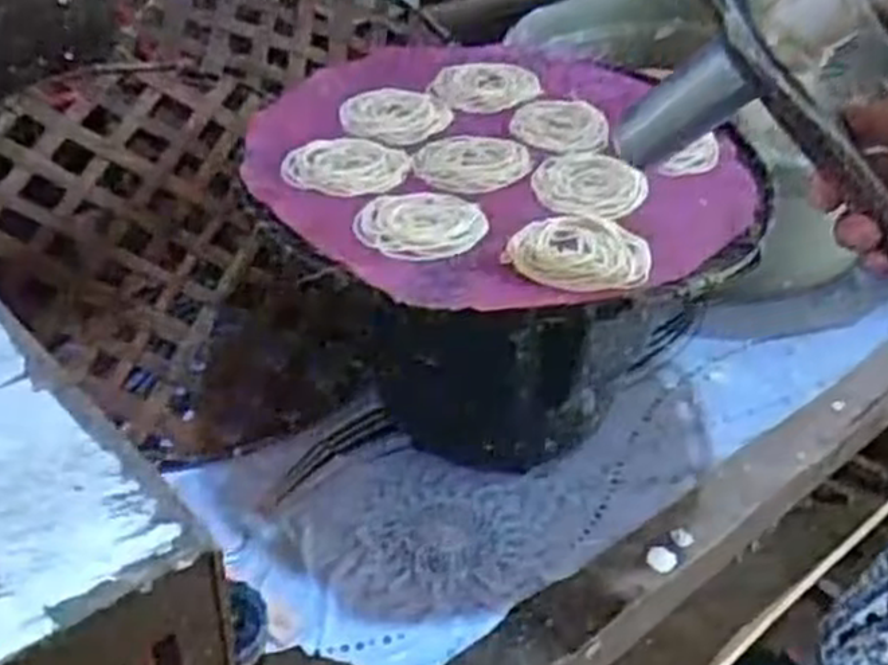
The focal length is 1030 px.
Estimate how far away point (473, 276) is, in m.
0.69
